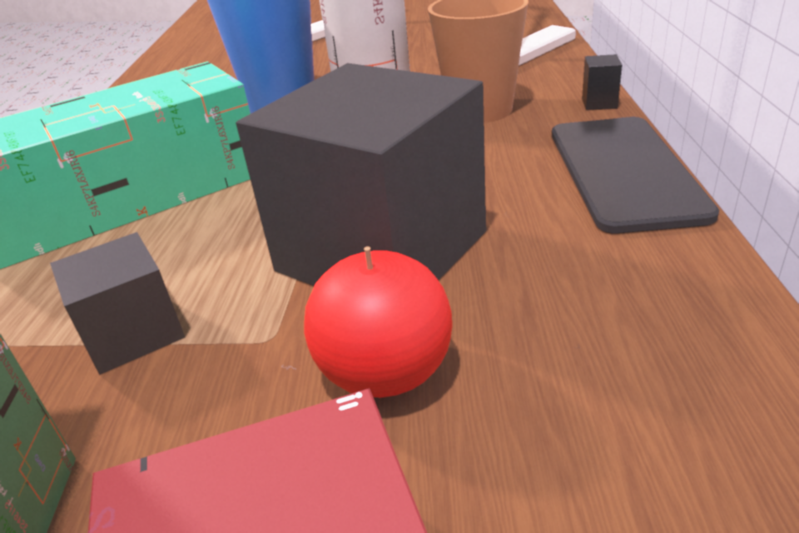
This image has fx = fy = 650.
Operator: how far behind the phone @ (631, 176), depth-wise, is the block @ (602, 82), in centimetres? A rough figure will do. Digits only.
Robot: 10
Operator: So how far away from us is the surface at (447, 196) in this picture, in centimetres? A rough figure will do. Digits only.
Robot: 35
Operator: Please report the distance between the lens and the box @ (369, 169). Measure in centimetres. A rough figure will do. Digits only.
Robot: 30
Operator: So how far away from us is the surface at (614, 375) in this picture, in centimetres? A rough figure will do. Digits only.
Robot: 30
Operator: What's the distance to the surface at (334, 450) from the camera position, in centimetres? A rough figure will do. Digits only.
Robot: 20
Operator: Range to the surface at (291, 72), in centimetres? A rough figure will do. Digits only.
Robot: 56
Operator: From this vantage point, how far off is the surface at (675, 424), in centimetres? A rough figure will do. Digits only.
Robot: 27
